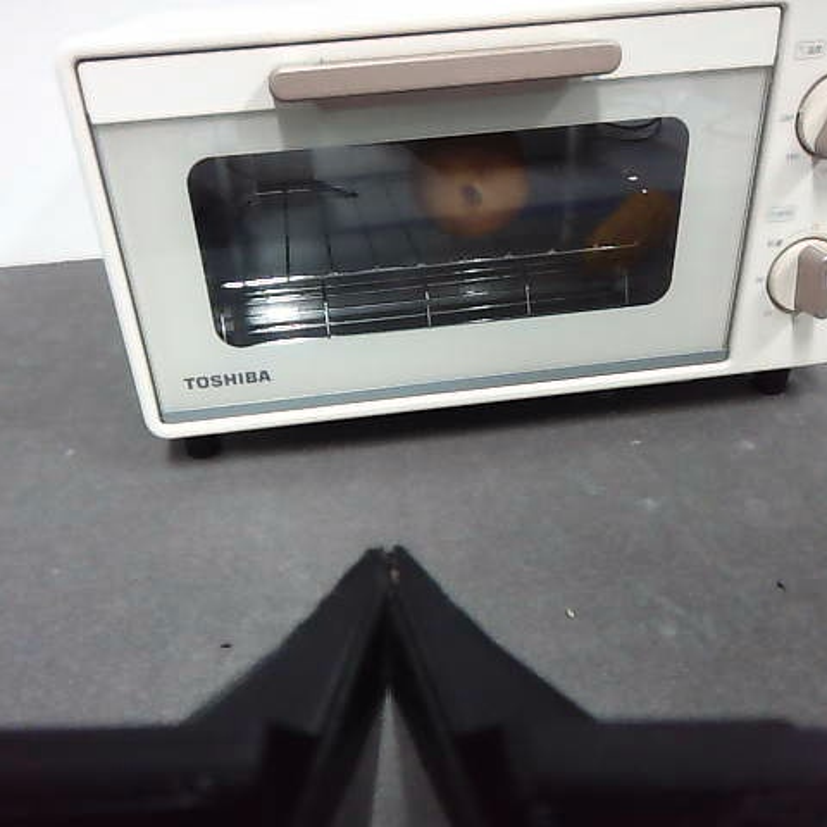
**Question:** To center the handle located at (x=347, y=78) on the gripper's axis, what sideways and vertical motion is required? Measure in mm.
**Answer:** 15 mm to the left, then 86 mm up.

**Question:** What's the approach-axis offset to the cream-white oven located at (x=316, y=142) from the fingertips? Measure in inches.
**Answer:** 9.5 in.

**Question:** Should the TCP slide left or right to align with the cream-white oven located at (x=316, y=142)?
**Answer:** Left.

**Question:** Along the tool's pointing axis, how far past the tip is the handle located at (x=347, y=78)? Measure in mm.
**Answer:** 213 mm.

